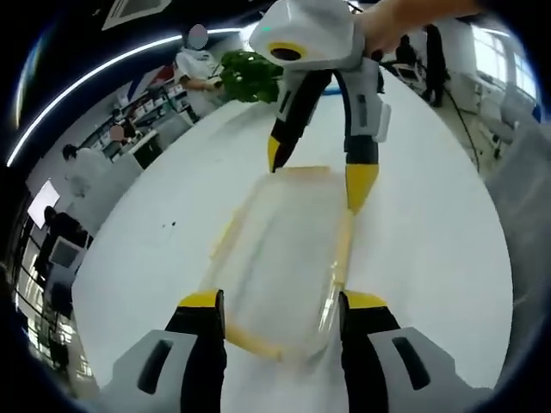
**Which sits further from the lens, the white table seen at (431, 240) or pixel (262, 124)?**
Pixel (262, 124) is farther.

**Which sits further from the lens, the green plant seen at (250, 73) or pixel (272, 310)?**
The green plant seen at (250, 73) is farther.

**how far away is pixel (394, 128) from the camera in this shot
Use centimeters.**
Its depth is about 33.6 cm.

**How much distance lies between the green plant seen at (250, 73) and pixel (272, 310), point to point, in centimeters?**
It comes to 63.9 cm.

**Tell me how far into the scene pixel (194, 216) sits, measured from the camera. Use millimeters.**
It's roughly 322 mm from the lens.

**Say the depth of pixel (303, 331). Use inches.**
The camera is 5.3 in from pixel (303, 331).

